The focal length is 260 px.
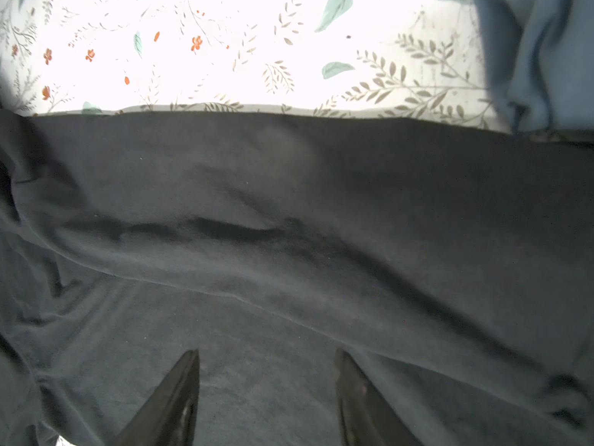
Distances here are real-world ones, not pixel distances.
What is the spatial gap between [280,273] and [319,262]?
28 mm

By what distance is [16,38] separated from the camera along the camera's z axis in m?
0.28

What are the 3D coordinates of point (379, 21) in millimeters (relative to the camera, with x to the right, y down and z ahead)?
(55, -127, 179)

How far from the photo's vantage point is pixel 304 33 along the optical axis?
192mm

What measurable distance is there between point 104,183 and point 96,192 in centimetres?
1.3

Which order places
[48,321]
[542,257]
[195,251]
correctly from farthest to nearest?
1. [48,321]
2. [195,251]
3. [542,257]

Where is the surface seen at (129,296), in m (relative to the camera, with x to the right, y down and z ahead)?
(-0.163, 0.067, 0.234)

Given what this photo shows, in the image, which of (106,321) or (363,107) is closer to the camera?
(363,107)

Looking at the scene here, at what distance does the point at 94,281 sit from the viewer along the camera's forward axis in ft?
0.80

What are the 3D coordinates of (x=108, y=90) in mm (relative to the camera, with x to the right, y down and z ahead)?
(-196, -128, 243)

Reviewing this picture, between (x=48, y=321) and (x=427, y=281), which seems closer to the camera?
(x=427, y=281)

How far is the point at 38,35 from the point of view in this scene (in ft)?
0.89

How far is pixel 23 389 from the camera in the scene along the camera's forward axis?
0.937ft

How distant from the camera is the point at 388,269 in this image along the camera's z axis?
170 mm

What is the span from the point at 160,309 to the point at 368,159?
0.694 feet

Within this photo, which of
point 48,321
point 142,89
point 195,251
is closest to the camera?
point 195,251

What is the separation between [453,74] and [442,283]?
0.391ft

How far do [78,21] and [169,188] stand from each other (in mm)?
224

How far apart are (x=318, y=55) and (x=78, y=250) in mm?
263

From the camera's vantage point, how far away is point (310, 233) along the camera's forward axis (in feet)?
0.60

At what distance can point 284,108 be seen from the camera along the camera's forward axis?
19.8cm

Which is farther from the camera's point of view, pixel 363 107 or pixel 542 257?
pixel 363 107

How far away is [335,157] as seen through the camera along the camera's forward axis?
0.585 feet
